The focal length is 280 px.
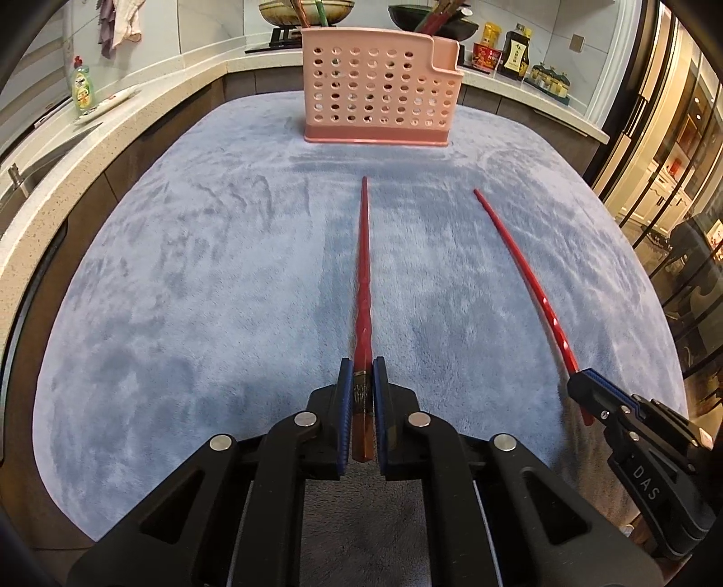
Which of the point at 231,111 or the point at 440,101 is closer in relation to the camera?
the point at 440,101

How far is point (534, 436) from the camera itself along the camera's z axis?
0.13 m

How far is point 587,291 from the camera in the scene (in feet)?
0.64

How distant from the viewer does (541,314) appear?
179 mm

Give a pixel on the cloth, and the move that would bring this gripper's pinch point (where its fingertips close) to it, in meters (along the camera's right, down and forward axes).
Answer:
(203, 294), offset (-0.109, -0.034, 0.038)

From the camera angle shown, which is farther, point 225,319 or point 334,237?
point 334,237

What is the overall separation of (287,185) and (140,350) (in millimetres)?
188

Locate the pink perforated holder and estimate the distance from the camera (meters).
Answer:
[379, 86], 0.240 meters

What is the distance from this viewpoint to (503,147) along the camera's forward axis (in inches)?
13.64

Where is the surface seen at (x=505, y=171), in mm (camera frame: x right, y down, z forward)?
(182, -154, 295)

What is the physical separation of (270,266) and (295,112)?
31.5 centimetres

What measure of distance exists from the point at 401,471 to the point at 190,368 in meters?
0.14

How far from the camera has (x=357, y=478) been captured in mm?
117

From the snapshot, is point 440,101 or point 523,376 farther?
point 440,101

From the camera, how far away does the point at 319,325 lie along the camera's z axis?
0.16 m

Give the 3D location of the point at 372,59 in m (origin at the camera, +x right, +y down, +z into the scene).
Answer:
(0.010, -0.242, 0.212)

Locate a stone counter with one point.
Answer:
[104,131]

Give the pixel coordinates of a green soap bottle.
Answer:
(82, 86)

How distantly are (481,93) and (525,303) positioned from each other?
0.76 m

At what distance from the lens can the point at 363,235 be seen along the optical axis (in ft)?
0.68

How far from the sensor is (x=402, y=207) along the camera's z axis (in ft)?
0.76
